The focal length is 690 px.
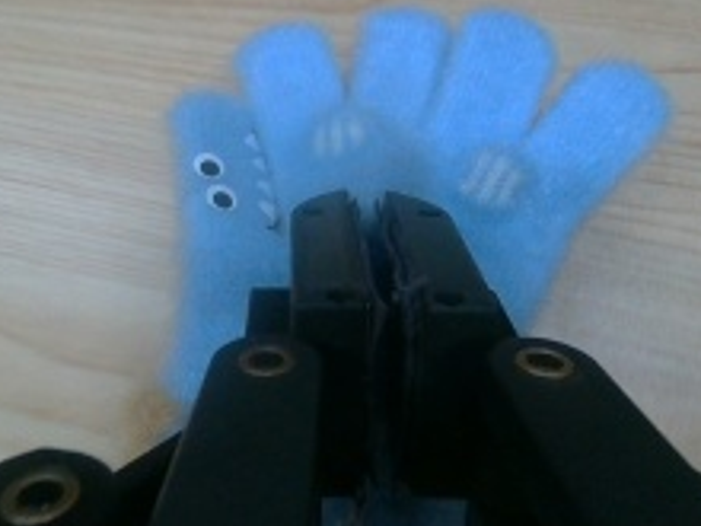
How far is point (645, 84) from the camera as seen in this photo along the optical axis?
0.172 metres

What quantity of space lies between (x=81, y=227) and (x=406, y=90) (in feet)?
0.265

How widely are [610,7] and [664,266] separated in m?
0.075

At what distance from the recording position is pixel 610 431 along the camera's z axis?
6.4cm

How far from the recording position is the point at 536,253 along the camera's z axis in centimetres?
14.3

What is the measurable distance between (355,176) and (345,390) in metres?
0.067

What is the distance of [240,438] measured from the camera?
61mm

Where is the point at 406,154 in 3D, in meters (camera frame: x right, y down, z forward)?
(0.012, -0.023, 0.147)

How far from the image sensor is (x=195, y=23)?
176 mm

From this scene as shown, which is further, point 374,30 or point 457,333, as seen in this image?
point 374,30

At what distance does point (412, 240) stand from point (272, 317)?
0.021 m

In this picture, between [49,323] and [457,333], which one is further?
[49,323]

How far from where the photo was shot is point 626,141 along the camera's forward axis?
0.165 metres

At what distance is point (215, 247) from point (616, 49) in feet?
0.383

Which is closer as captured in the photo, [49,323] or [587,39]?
[49,323]

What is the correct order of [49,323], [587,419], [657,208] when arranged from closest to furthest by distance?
[587,419]
[49,323]
[657,208]

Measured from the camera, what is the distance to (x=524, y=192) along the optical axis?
14.8 cm

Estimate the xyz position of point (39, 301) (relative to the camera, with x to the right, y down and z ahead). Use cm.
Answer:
(-6.6, 0.8, 14.3)

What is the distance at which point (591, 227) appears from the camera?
0.514 feet

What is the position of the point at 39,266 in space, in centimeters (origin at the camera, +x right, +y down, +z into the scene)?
(-6.8, 0.1, 14.6)

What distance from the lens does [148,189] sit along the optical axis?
0.155 meters

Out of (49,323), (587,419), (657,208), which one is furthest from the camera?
(657,208)

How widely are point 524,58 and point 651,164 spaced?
39mm
